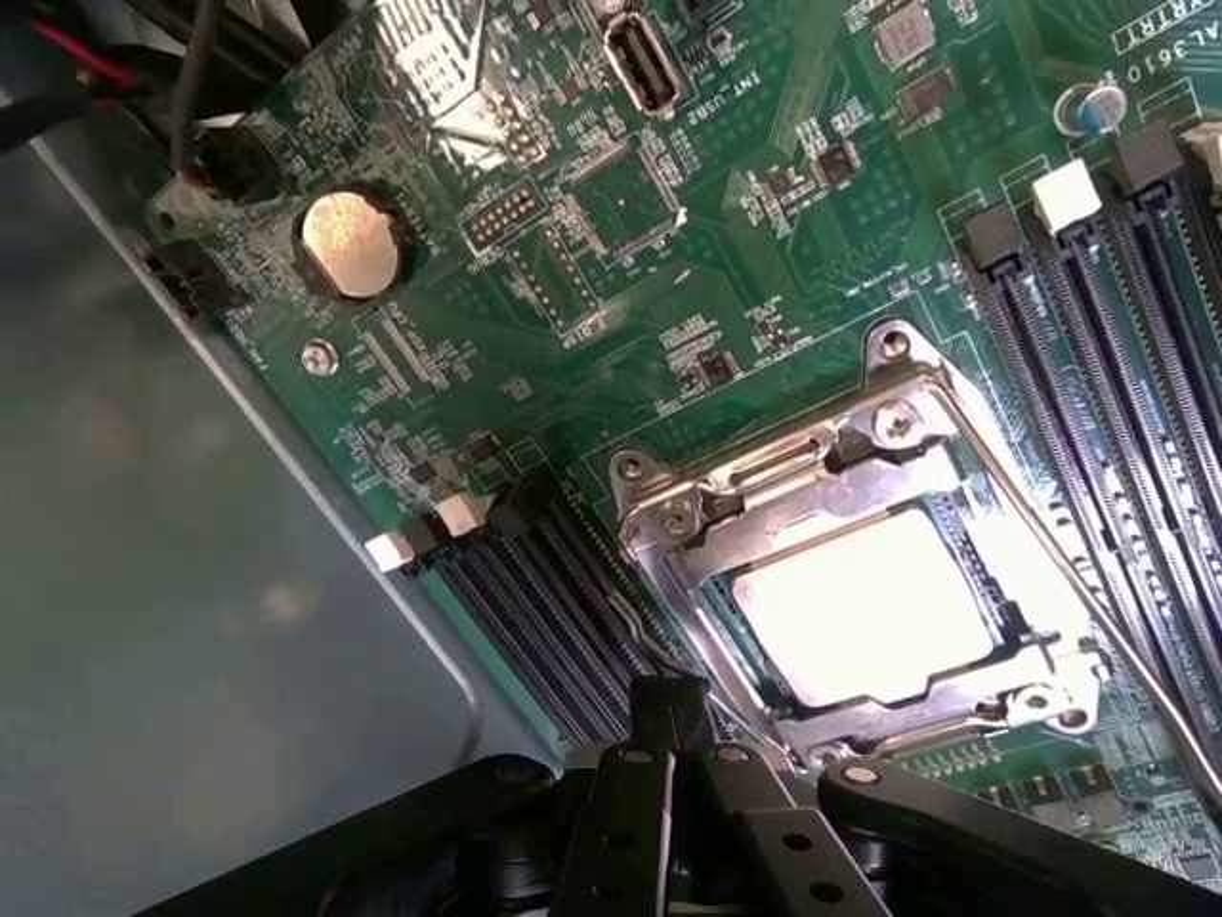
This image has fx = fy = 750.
width of the cpu: 4 cm
the cpu camera distance: 15 cm
depth to the socket: 15 cm
